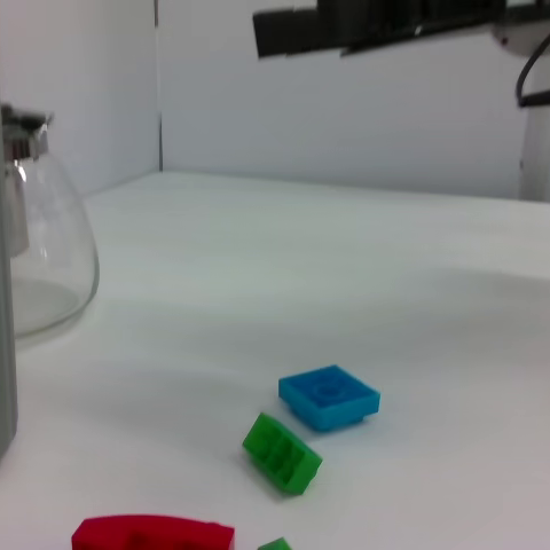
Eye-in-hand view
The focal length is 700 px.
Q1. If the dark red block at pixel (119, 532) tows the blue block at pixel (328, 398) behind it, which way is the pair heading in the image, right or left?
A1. left

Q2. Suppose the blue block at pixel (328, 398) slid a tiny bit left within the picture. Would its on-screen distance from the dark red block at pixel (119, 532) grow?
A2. no

